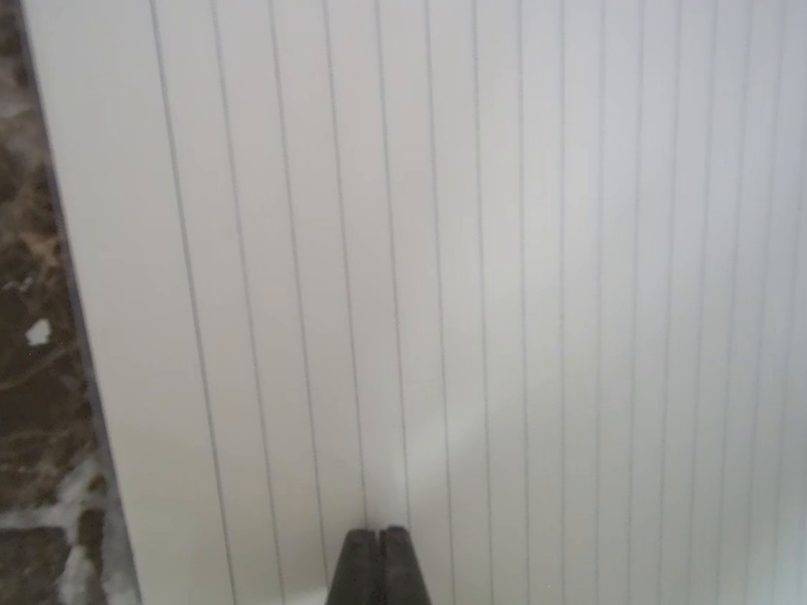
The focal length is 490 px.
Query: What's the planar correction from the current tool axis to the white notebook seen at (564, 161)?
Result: Go 3.6 cm right and 6.5 cm up.
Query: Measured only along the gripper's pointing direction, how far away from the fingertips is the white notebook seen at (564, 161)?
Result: Close to 3.0 cm.
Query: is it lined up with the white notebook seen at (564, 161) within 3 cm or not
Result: No
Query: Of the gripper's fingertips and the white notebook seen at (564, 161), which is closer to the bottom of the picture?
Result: The gripper's fingertips are nearer the bottom of the picture than the white notebook seen at (564, 161).
